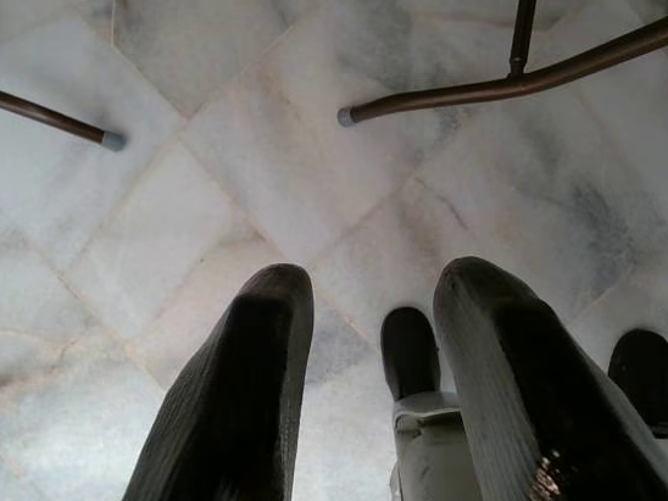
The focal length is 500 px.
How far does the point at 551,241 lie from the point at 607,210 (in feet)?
0.280

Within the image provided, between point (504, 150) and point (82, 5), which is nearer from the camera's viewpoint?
point (504, 150)

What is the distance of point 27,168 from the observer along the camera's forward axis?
75.2 cm

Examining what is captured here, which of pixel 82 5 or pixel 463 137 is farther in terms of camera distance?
pixel 82 5

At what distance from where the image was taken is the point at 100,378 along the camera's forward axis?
71.3 cm

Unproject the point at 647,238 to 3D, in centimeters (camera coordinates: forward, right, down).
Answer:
(64.9, 41.6, -1.6)

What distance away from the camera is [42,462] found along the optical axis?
2.347ft

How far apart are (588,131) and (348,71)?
33.8cm

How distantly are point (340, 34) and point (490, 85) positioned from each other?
0.861ft

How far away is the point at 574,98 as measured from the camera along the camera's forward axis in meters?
0.667

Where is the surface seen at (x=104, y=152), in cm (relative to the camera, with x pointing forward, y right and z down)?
(73.8, -34.0, -14.4)

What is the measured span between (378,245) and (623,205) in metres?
0.331

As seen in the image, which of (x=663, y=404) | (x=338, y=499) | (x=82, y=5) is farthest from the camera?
(x=82, y=5)

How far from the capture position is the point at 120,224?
72.6 centimetres

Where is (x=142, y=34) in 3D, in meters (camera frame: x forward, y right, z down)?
(0.744, -0.287, -0.323)

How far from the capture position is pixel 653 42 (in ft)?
1.275

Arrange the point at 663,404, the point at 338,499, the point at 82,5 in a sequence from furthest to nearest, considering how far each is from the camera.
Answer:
the point at 82,5
the point at 338,499
the point at 663,404

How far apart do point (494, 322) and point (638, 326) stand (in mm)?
689

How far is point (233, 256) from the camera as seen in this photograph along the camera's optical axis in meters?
0.702

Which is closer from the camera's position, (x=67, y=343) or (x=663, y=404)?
(x=663, y=404)

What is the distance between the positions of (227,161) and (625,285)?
0.569 meters

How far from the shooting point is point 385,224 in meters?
0.682

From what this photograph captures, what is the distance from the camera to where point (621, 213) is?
0.654 meters
